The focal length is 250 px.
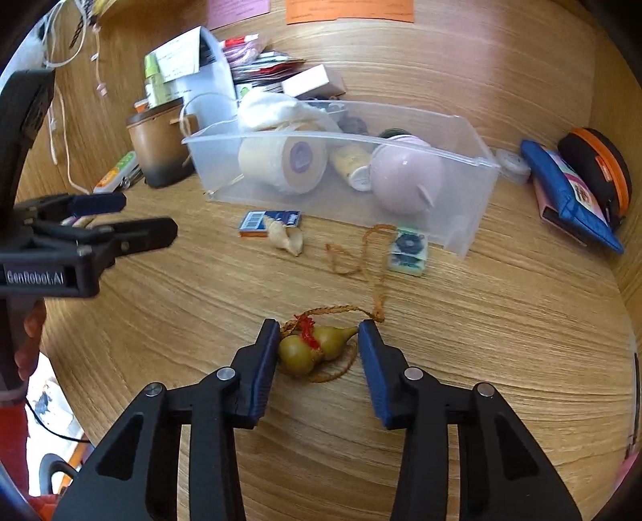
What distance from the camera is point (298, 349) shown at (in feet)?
0.35

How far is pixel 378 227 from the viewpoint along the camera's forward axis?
0.18 m

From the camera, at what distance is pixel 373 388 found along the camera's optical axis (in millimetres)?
84

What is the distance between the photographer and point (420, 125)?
0.771 feet

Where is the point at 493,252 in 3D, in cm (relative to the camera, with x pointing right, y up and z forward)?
(14.6, 1.2, 16.7)

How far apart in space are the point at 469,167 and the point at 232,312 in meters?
0.17

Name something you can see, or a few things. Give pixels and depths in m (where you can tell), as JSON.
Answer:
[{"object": "brown cord", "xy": [361, 257]}, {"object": "small olive-green gourd charm", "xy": [317, 355], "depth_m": 0.110}, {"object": "blue card box", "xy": [254, 222], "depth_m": 0.195}, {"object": "wooden desk", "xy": [482, 361], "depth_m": 0.109}, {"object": "small patterned tile", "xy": [407, 251], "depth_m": 0.156}, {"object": "seashell", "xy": [287, 237], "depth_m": 0.174}]

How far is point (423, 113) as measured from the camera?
0.22 meters

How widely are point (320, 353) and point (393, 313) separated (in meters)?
0.05

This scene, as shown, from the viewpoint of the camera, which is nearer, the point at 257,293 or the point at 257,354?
the point at 257,354

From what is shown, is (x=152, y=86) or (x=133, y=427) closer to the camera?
(x=133, y=427)

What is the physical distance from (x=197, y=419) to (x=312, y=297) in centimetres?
10.3

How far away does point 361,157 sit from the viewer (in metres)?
0.15

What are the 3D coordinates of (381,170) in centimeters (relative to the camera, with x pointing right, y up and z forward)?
(4.2, 6.2, 14.8)

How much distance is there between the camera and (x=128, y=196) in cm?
28.9

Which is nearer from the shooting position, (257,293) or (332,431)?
(332,431)

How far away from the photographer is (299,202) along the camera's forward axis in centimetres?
19.8

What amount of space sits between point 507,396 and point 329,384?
0.329 feet
